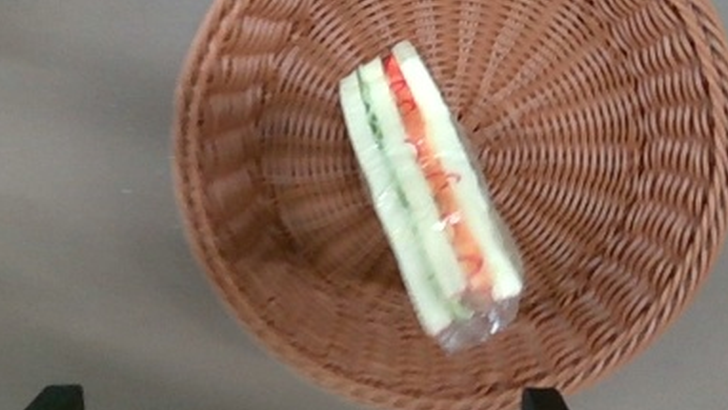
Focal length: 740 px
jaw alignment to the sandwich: Right: 44mm / up: 4mm.
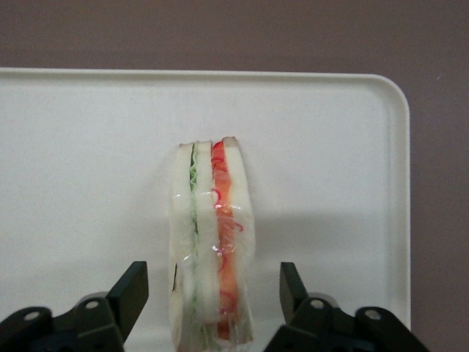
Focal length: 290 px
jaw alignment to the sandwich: Left: 1mm / up: 14mm.
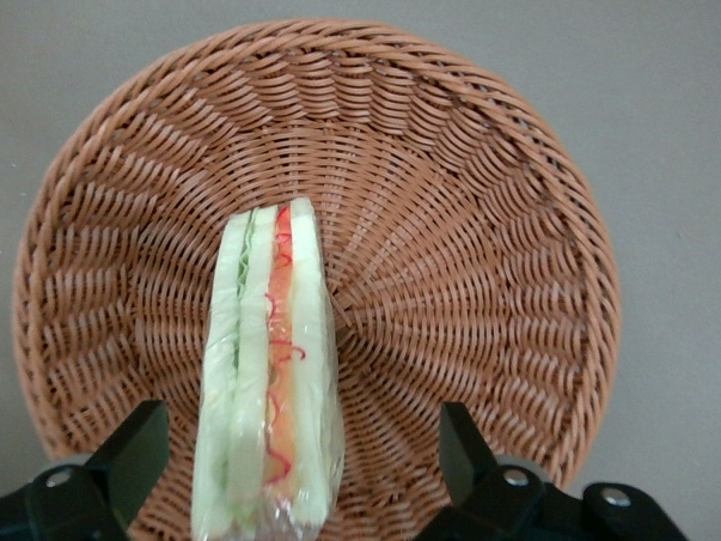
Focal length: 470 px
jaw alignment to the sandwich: Left: 17mm / up: 12mm.
